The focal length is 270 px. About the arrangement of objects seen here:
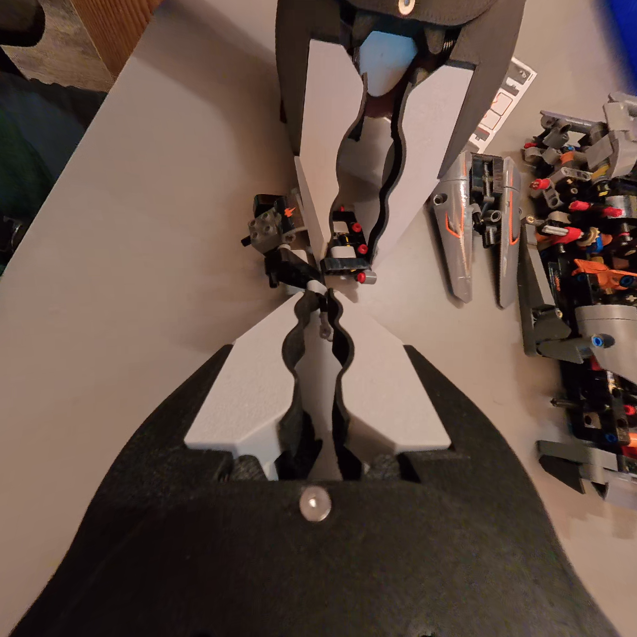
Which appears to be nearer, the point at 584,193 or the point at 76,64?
the point at 584,193

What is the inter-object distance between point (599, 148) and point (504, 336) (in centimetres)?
13.6

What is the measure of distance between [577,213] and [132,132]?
313 mm

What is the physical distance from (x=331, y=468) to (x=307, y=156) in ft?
0.528

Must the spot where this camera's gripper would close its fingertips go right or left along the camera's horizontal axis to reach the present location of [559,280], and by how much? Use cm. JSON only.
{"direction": "right", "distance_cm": 16.9}

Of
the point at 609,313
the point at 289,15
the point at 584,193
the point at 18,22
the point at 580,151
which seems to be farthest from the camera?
the point at 18,22

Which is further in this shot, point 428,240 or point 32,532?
point 428,240

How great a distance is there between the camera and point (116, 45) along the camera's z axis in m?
0.473

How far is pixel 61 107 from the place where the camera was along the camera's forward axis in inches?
9.89

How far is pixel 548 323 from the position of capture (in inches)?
6.60

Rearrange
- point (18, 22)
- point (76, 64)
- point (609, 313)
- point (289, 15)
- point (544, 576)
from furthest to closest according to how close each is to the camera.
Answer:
1. point (76, 64)
2. point (18, 22)
3. point (609, 313)
4. point (289, 15)
5. point (544, 576)

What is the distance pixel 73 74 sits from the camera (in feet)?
3.503

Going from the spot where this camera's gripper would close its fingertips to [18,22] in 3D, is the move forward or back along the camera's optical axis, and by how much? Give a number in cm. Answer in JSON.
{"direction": "forward", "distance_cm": 11.7}

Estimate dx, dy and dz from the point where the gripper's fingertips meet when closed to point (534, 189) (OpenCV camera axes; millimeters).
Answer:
(162, -82, 48)

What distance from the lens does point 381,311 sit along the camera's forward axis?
174 mm

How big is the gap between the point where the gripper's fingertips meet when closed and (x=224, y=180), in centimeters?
10.7

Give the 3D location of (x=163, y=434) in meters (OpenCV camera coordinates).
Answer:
(-0.038, 0.028, 0.065)

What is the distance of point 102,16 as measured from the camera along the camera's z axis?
0.435 m

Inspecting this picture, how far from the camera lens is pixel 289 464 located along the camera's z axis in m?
0.142

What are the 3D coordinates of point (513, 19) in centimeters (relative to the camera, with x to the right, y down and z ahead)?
(7.4, -11.4, 10.2)

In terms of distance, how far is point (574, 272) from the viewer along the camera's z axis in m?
0.185

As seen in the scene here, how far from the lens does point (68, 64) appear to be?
1076 mm

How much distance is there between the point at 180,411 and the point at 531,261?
22.6 cm

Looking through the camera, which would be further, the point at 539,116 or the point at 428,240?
the point at 539,116

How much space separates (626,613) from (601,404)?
0.113 meters

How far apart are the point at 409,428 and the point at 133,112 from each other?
257 mm

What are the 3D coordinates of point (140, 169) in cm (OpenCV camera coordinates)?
(-11.7, -9.8, 17.6)
